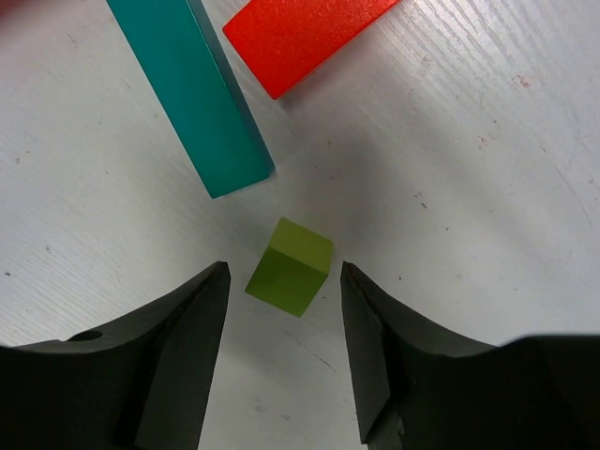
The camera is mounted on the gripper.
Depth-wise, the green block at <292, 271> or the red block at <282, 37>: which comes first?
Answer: the red block
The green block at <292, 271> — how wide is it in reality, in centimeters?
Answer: 2.4 centimeters
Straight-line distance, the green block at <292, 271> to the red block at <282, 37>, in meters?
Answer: 0.077 meters
